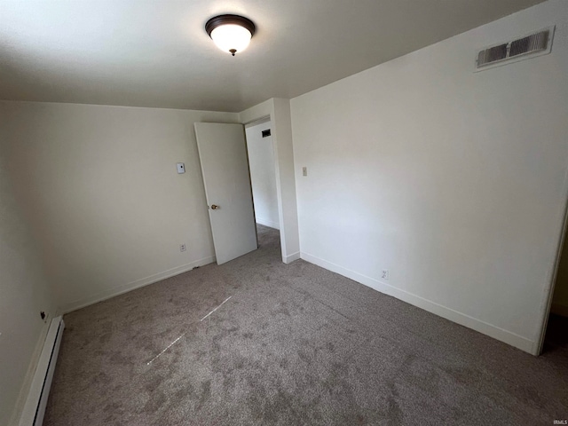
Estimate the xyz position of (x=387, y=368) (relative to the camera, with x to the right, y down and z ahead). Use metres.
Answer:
(0.72, 1.08, 1.58)

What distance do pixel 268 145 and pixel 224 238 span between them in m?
2.32

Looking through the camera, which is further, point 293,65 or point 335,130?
point 335,130

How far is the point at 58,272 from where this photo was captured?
2.46 meters

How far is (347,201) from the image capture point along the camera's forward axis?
104 inches

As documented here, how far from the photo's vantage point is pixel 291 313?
7.31 feet

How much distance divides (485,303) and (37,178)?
4232 millimetres

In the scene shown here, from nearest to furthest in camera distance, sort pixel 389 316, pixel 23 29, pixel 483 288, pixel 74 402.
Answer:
pixel 23 29 → pixel 74 402 → pixel 483 288 → pixel 389 316

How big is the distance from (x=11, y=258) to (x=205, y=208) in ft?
6.50

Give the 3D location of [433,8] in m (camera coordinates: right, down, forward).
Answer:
(0.84, -1.16, 1.29)

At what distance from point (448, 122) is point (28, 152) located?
3806mm

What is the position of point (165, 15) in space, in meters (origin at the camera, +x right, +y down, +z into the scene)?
(-0.61, -1.01, 1.17)

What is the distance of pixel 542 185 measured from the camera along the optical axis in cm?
144

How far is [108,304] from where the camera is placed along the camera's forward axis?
262cm

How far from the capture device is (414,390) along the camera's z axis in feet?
4.67

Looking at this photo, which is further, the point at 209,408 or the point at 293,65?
the point at 293,65

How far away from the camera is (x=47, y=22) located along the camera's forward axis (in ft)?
3.75

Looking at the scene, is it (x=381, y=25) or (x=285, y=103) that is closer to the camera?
(x=381, y=25)

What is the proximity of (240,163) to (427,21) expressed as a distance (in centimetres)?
268

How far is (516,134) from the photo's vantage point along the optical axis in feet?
4.87

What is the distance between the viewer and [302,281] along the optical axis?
9.20 ft

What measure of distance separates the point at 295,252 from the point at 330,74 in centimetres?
231

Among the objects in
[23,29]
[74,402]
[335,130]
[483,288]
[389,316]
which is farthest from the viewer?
[335,130]
